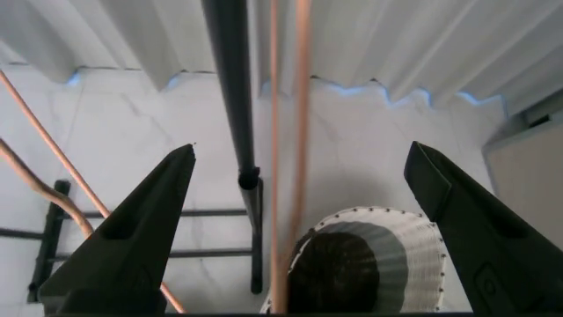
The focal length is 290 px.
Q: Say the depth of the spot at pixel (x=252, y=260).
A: 999 millimeters.
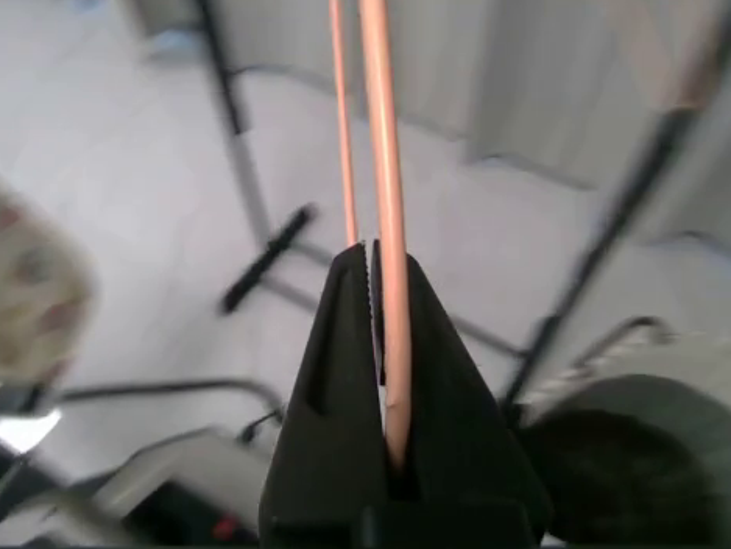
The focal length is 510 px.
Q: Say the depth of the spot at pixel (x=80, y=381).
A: 1183 millimeters.
